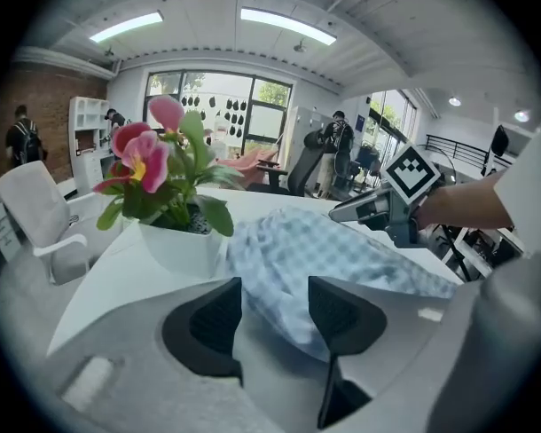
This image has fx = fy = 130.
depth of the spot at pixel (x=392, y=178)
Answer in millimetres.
~143 mm
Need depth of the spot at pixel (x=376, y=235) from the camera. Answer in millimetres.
~263 mm
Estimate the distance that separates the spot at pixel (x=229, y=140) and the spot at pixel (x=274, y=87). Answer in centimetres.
~172 cm
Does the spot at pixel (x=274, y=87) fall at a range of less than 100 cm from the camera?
no
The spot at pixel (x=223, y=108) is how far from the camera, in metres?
~2.50 m
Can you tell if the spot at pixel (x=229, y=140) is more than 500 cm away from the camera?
no
